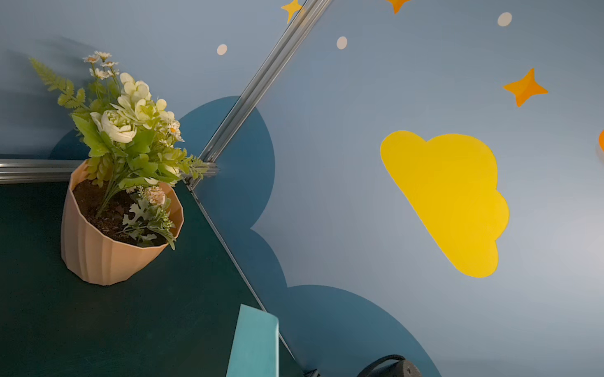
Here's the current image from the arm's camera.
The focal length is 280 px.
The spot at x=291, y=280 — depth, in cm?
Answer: 77.4 cm
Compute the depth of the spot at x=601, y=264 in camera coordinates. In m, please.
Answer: 0.506 m
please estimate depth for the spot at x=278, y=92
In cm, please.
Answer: 73.4 cm
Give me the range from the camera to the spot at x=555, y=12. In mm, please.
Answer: 516 mm
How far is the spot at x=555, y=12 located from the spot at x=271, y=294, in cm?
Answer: 81.1 cm
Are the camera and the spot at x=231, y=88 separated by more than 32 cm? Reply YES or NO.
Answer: YES
